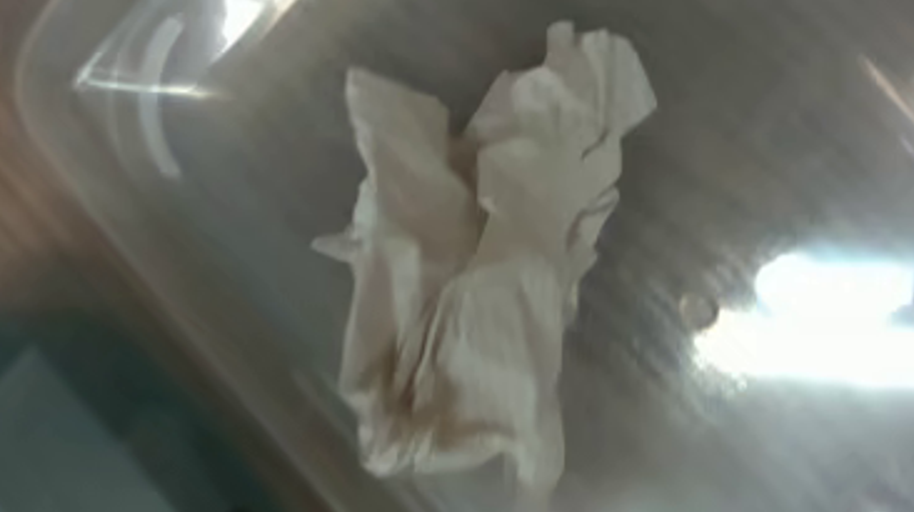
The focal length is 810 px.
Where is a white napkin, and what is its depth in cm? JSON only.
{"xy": [455, 403], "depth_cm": 13.7}
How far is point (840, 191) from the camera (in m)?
0.175
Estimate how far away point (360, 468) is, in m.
0.206
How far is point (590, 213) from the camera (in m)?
0.153
